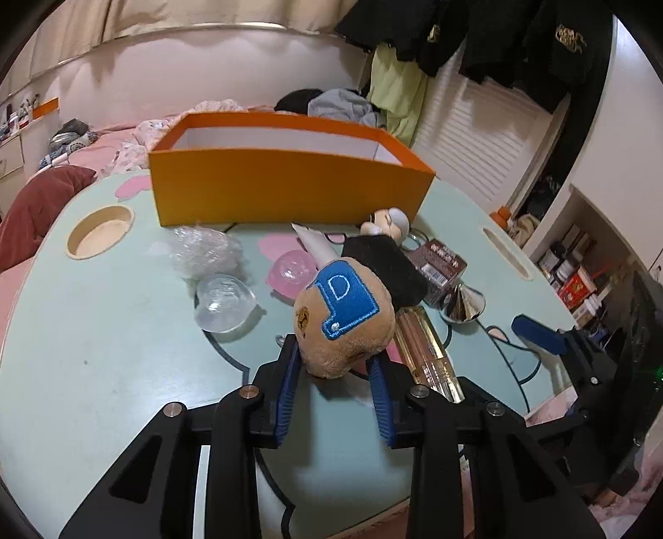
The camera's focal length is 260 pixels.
As the crow flies, the surface at (229, 164) to the surface at (139, 111) is 148.7 centimeters.
A straight line from the surface at (404, 126) to the surface at (410, 380) would be 114.4 centimeters long.
Relative to the camera, the surface at (255, 392) sits at a depth of 7.4 centimeters.
The z-distance from the camera to the surface at (430, 156) is 94.4 centimeters.
From the surface at (255, 392) to the surface at (430, 156) it is 110.0 centimeters.
